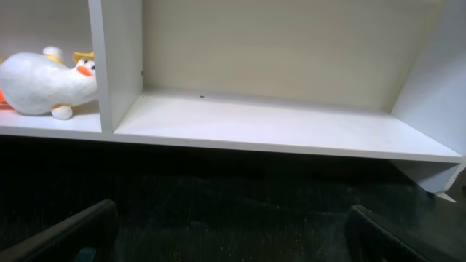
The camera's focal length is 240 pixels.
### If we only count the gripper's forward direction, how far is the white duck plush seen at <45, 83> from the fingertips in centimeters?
20

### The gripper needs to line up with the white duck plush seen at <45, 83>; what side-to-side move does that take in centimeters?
left 23

